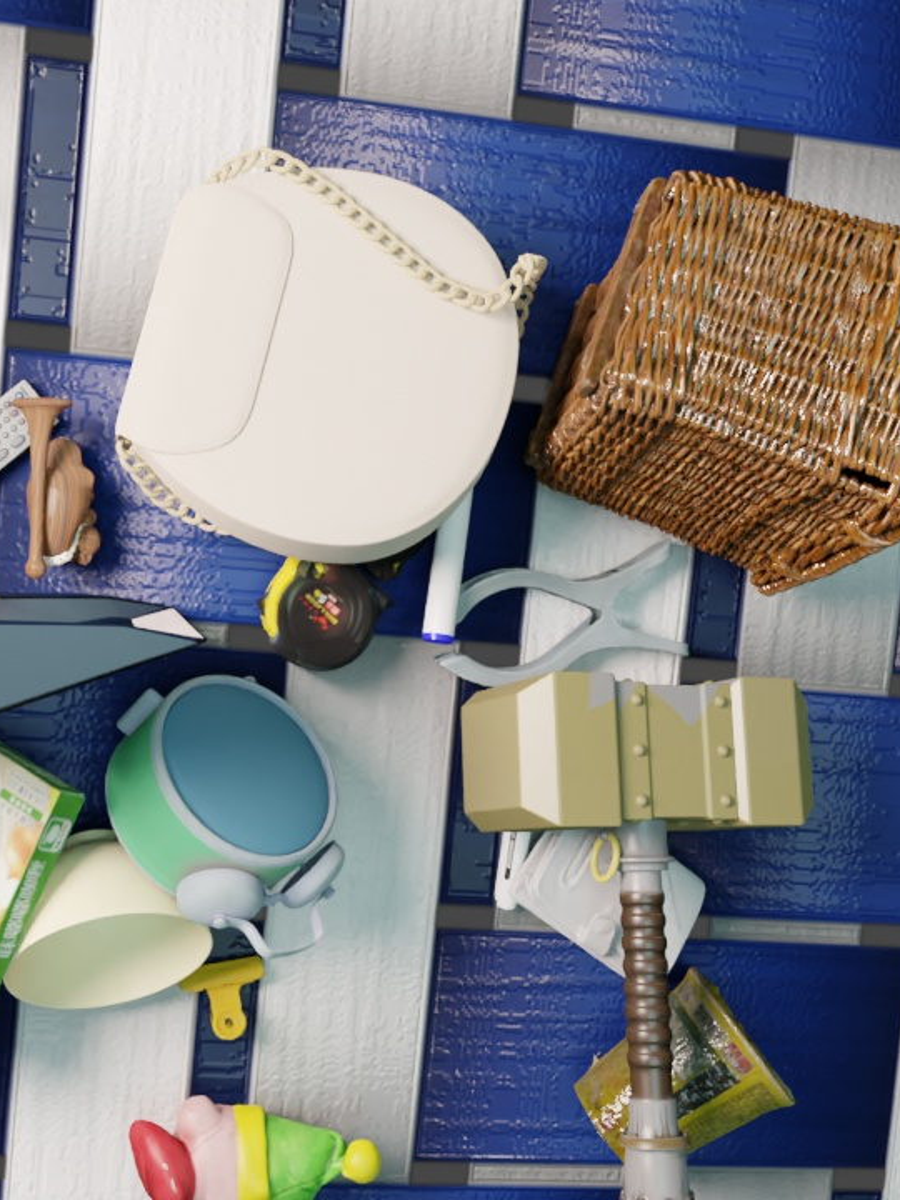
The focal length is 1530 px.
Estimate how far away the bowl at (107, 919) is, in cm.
88.2
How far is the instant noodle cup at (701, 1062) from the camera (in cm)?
95.2
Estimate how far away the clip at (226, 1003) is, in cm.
92.7
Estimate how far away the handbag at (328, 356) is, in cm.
85.0
